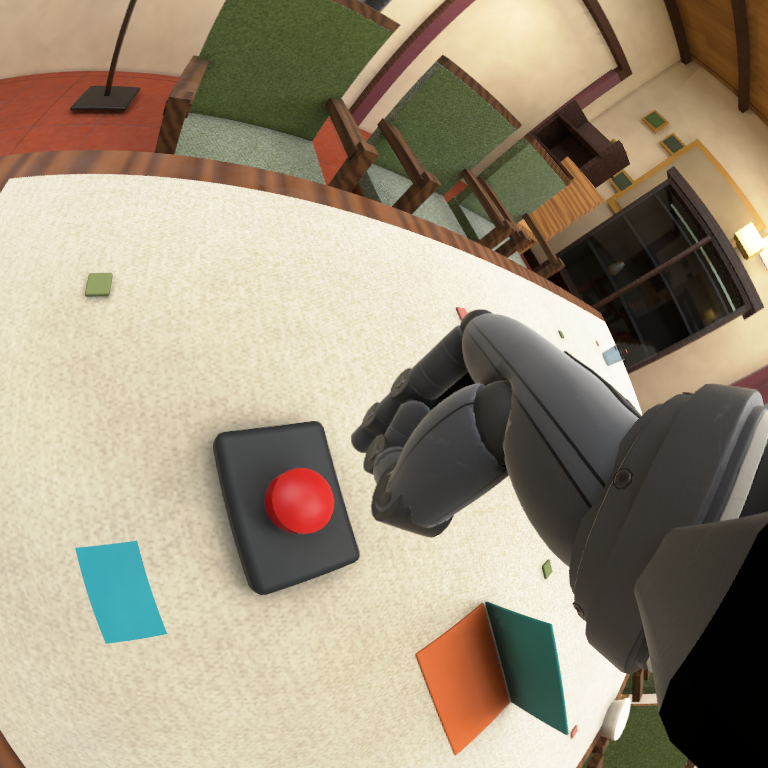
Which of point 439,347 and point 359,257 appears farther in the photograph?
point 359,257

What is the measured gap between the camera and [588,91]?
83.93 inches

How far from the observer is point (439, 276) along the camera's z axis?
512 millimetres

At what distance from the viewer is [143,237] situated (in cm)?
23.4

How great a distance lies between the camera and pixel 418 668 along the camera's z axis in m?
0.230

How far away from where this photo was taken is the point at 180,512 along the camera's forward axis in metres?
0.186

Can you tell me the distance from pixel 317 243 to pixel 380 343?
149mm

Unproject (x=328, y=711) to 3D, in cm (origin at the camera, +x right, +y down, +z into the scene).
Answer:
(-4.5, 26.8, 16.9)

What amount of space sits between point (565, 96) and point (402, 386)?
175.49 inches

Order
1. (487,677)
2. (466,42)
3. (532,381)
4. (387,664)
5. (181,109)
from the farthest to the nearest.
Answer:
(466,42)
(181,109)
(487,677)
(387,664)
(532,381)

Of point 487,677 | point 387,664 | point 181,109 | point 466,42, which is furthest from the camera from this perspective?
point 466,42

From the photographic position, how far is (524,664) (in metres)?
0.237

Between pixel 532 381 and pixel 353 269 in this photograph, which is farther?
pixel 353 269

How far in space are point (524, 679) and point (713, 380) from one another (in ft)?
12.189

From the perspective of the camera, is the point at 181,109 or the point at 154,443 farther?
the point at 181,109

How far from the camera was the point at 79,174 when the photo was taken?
19.6cm

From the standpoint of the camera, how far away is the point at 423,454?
0.305 feet

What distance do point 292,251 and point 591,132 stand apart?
3.512 meters

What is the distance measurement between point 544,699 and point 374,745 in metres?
0.184

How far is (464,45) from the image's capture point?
1.742 meters

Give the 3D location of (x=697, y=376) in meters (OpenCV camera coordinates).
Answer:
(3.215, -0.077, 2.261)

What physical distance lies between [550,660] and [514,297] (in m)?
0.684

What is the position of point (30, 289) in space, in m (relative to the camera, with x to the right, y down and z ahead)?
(-0.297, -0.079, 0.150)
